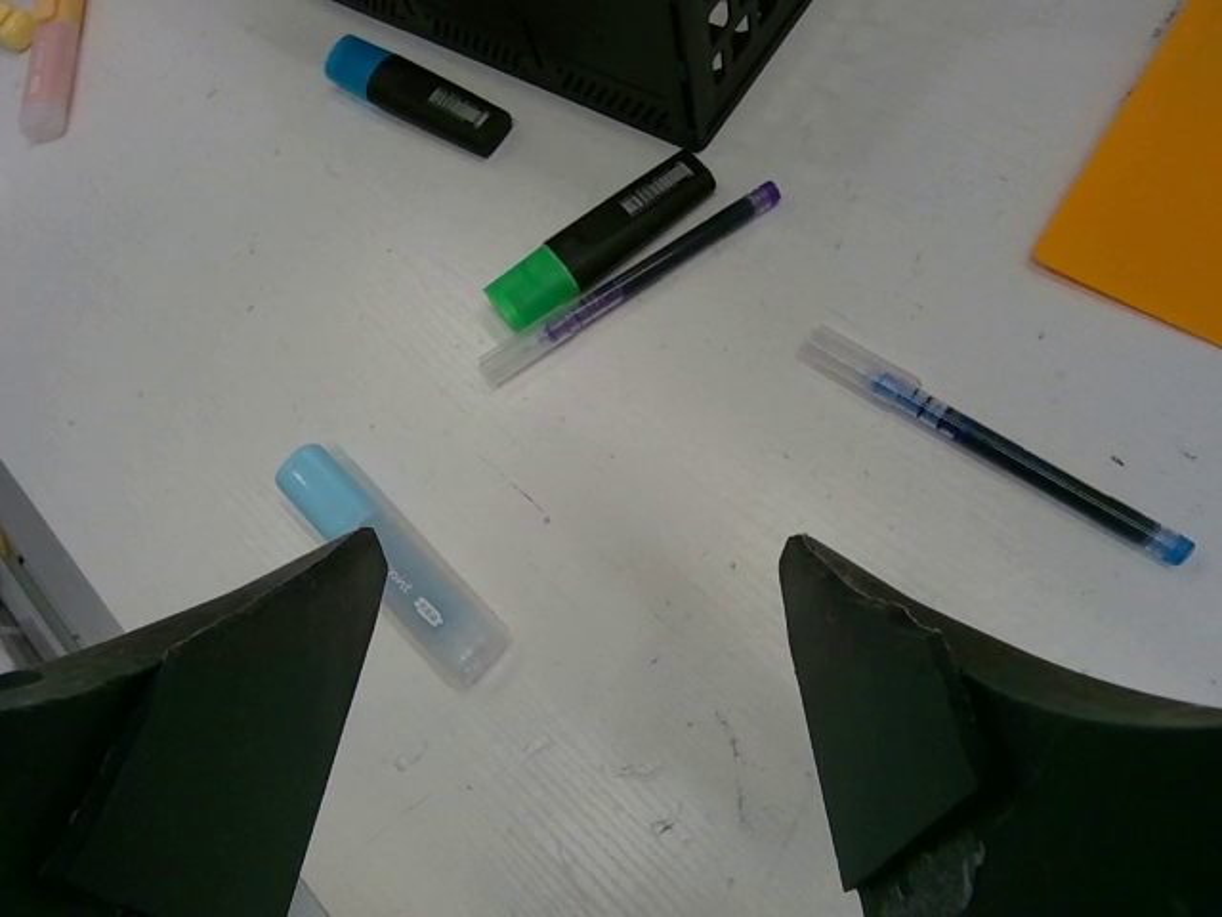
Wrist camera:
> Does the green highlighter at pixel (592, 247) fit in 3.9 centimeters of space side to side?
yes
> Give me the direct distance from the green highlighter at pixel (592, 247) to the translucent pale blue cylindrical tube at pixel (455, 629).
16.1 centimeters
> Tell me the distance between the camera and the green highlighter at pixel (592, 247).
30.5 centimeters
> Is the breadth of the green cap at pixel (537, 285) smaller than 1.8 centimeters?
no
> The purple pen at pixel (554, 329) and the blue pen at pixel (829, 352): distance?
10.9 centimeters
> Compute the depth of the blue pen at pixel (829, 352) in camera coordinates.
28.5 centimeters
